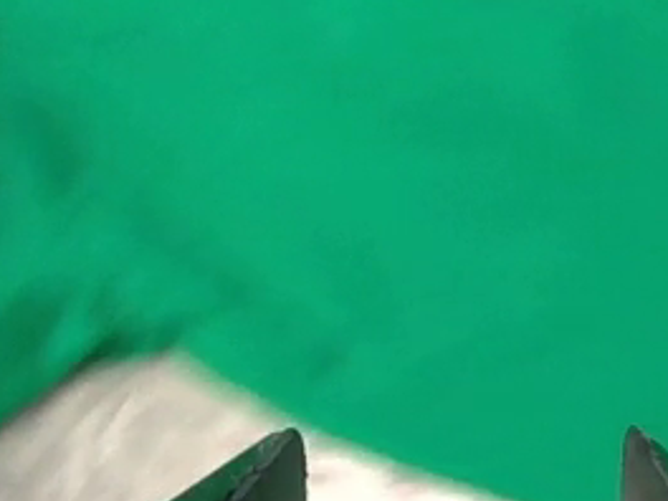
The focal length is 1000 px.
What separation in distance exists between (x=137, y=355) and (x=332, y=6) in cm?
15.5

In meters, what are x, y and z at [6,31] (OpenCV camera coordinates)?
(-0.142, -0.095, 0.475)

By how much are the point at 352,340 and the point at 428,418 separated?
41 mm

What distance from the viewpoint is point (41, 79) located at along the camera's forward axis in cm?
45.9

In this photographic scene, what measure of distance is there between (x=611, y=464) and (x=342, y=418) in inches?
3.91

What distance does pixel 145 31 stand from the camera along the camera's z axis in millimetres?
433

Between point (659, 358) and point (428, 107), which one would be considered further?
point (428, 107)

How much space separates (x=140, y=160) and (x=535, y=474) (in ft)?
0.68

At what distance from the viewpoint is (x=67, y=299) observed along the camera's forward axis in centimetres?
40.3

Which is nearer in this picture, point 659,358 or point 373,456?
point 659,358

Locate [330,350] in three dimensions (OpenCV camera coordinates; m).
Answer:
(-0.001, 0.036, 0.363)

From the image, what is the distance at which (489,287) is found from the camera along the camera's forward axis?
1.101 feet

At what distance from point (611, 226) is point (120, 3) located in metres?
0.24

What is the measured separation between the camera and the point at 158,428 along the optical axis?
401 mm

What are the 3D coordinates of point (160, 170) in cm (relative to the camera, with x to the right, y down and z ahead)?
(-6.7, -3.1, 41.7)

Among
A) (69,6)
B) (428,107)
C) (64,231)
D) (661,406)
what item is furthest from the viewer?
(69,6)

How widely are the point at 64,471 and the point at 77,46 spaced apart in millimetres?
179

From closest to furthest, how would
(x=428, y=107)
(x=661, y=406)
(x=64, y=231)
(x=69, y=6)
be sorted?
1. (x=661, y=406)
2. (x=428, y=107)
3. (x=64, y=231)
4. (x=69, y=6)

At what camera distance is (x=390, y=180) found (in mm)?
363

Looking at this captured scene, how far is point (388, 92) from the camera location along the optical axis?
0.37 metres

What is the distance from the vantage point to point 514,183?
336 millimetres

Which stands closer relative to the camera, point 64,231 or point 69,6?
point 64,231

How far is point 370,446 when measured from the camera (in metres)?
0.35
